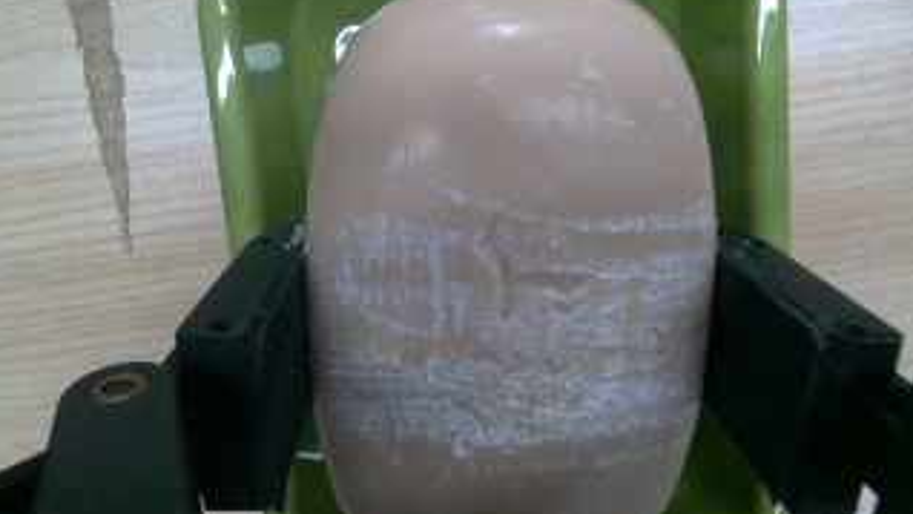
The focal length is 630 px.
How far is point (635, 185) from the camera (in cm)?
7.2
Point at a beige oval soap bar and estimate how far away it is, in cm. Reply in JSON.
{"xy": [512, 193], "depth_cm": 7.0}
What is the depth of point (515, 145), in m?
0.070
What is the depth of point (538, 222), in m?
0.070
